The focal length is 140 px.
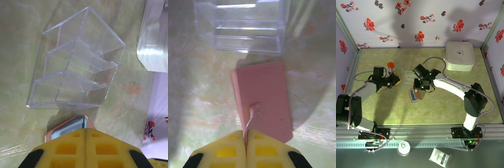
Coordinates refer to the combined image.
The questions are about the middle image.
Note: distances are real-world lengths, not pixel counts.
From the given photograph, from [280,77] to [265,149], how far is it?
11.9 centimetres

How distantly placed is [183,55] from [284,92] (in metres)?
0.186

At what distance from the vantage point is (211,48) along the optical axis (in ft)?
0.713

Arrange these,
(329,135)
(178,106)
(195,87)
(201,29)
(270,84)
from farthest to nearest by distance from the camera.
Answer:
(178,106) > (195,87) > (201,29) > (329,135) > (270,84)

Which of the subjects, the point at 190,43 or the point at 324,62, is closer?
the point at 324,62

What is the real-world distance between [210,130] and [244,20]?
7.75 inches

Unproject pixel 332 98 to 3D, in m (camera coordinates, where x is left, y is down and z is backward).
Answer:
(-0.101, 0.019, -0.178)

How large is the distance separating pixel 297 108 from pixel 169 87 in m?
0.240

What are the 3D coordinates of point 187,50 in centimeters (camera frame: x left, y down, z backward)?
(11.3, -5.8, -23.2)

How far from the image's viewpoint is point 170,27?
235 mm

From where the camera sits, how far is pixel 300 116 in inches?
7.60

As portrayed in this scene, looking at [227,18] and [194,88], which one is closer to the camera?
[227,18]

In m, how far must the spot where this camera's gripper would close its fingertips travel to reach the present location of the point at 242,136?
0.013

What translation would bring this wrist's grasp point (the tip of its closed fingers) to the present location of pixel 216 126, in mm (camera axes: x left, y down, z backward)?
(59, 41, -148)

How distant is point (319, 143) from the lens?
19.1 cm

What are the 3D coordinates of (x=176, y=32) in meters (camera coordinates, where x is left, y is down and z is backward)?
(0.135, -0.092, -0.233)

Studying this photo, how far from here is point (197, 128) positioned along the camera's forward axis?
0.257 m

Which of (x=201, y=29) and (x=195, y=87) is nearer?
(x=201, y=29)

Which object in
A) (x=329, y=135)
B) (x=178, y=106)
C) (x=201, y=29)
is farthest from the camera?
(x=178, y=106)

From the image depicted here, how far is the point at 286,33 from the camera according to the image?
180mm

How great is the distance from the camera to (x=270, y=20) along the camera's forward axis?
0.183 m

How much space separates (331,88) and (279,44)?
0.279 feet

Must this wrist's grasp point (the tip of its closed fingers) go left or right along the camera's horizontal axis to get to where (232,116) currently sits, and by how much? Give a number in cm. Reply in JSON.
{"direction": "left", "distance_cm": 2.9}

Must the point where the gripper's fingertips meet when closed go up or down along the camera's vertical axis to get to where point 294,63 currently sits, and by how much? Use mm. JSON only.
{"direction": "up", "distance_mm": 63}

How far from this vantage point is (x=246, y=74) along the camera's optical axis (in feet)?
0.473

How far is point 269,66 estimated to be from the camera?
166 mm

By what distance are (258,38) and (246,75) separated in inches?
2.93
